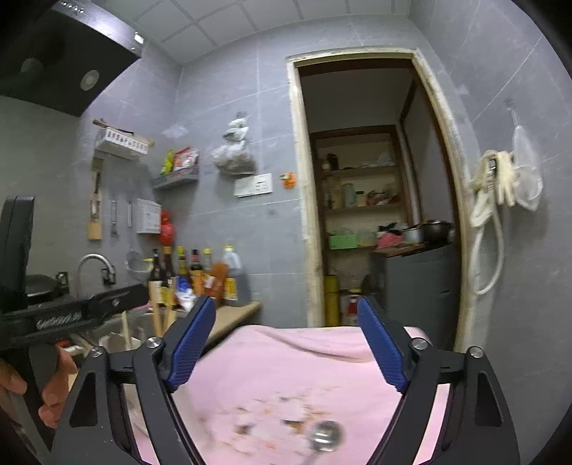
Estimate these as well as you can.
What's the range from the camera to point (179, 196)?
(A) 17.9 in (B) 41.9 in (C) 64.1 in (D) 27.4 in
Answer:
B
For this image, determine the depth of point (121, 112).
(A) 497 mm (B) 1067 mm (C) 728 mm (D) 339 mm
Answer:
C
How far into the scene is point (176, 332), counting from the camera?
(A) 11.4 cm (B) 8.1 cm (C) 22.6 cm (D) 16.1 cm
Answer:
B
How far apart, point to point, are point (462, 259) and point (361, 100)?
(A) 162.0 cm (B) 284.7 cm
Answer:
A
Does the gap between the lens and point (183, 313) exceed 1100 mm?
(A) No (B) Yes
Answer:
A
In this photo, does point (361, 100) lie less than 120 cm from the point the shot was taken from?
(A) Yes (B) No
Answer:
B
